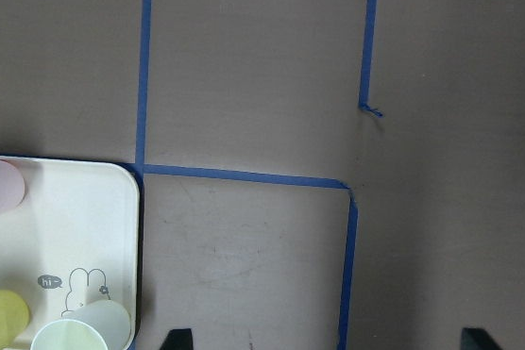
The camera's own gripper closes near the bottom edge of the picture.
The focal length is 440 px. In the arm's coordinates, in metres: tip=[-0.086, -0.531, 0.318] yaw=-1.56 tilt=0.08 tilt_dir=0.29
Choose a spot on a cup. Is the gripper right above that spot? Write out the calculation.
Cup: at (75, 348)
Spot straight below the gripper: (317, 220)
Gap right in the picture ≈ -0.267 m
Gap up in the picture ≈ -0.135 m
Picture right, in the arm's axes = (cos(yaw), sin(yaw)) = (cos(-1.56), sin(-1.56)) = (0.011, -1.000)
Picture up, in the arm's axes = (-sin(yaw), cos(yaw)) = (1.000, 0.011)
Move = gap right × picture right + gap up × picture up = -0.267 × (0.011, -1.000) + (-0.135) × (1.000, 0.011) = (-0.138, 0.266) m
New position = tip + move = (-0.086, -0.531) + (-0.138, 0.266) = (-0.224, -0.265) m
Distance to move = √((-0.138)² + 0.266²) = 0.300 m
Lined up (within 0.02 m)? 0.300 ≥ 0.02, so no
